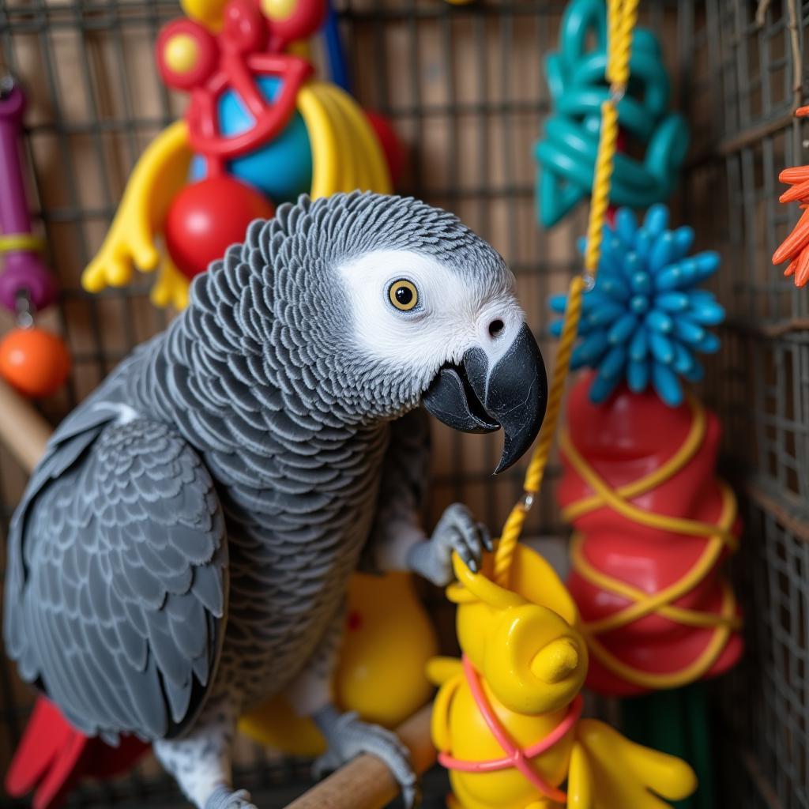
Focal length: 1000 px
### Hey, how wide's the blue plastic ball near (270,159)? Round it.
5 cm

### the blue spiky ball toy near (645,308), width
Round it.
6 cm

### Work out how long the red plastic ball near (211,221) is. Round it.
4 cm

